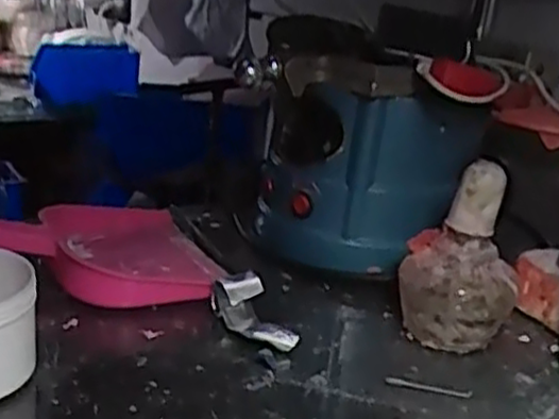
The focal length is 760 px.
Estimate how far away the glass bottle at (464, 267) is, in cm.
49.0
